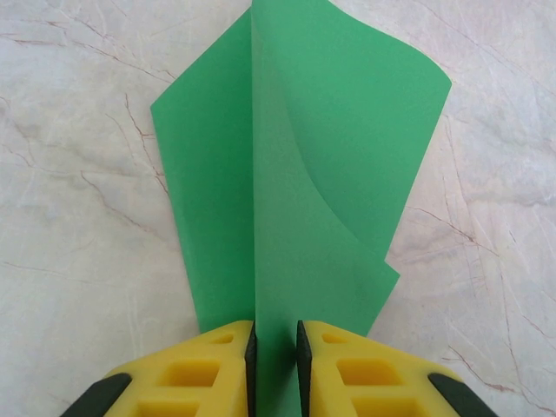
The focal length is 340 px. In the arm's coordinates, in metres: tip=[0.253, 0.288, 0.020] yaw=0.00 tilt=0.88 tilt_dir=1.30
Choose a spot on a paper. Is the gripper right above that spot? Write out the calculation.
Paper: pixel (346, 100)
Where the gripper would land: (277, 338)
Offset right in the picture: about 0.032 m
Offset up in the picture: about 0.090 m
Picture right, in the arm's axes = (cos(yaw), sin(yaw)) = (cos(0.00), sin(0.00)) = (1.000, 0.000)
Picture up, in the arm's axes = (-sin(yaw), cos(yaw)) = (0.000, 1.000)
Move = offset right * picture right + offset up * picture up = 0.032 * (1.000, 0.000) + 0.090 * (0.000, 1.000) = (0.032, 0.090) m
Goal = tip + move = (0.253, 0.288) + (0.032, 0.090) = (0.285, 0.378) m
Distance to move = sqrt(0.032^2 + 0.090^2) = 0.096 m
Lined up (within 0.02 m)? 0.096 >= 0.02, so no
